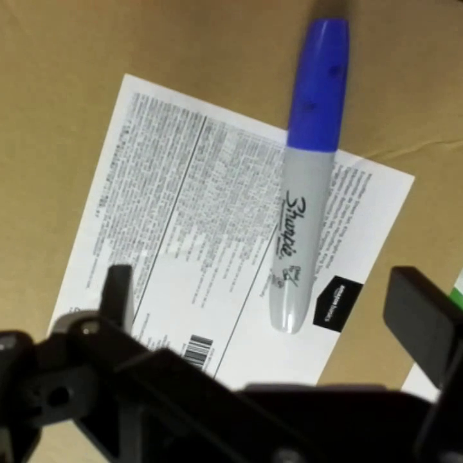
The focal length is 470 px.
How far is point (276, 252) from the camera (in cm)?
21.3
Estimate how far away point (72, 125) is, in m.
0.20
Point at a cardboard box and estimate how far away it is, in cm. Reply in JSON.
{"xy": [456, 62], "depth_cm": 20.2}
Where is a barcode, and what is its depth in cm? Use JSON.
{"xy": [199, 344], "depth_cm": 23.5}
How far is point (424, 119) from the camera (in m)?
0.21
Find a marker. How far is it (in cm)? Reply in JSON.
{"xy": [316, 108], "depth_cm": 18.7}
